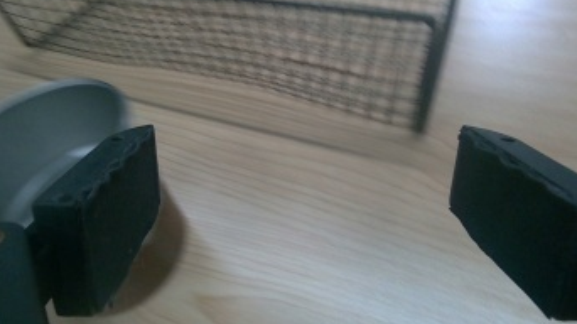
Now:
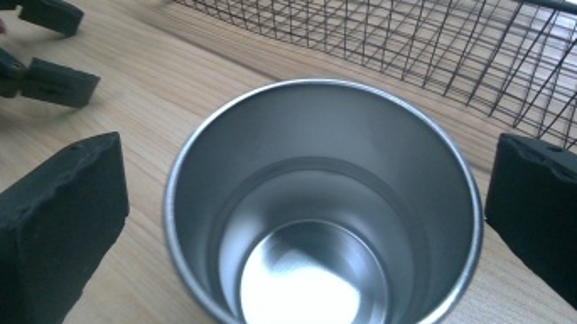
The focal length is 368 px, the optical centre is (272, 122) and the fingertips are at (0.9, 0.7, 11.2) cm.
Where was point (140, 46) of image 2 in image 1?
[11, 92]
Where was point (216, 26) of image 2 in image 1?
[85, 64]
